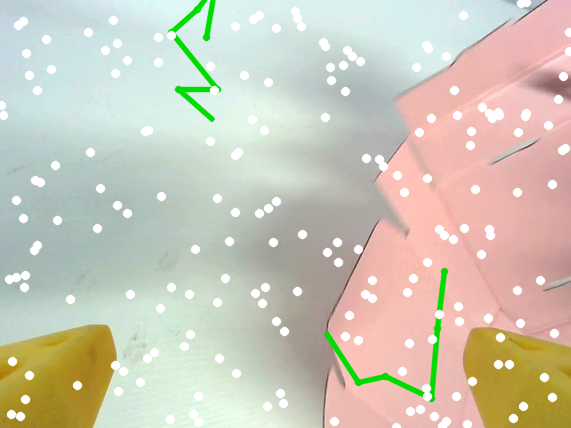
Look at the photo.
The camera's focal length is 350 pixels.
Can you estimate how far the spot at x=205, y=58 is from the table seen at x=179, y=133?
2.9 inches
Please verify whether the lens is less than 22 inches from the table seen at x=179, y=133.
Yes
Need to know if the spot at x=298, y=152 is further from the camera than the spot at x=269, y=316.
Yes
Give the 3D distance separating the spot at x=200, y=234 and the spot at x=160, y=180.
1.8 inches
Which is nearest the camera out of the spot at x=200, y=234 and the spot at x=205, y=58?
The spot at x=200, y=234
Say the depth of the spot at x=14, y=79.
8.4 inches
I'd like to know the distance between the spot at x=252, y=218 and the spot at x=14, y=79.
6.8 inches
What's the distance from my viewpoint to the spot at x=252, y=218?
9.8 inches
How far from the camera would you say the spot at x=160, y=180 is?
9.1 inches
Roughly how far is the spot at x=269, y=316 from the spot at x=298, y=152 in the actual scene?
5.1 inches
